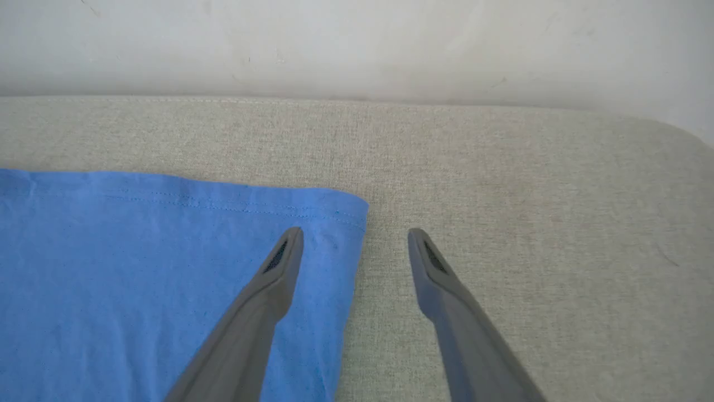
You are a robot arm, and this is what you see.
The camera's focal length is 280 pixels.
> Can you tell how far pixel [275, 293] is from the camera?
0.082 m
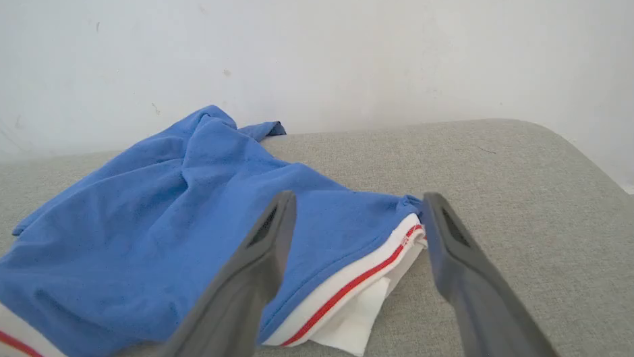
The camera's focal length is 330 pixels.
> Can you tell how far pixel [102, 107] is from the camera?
0.539 m
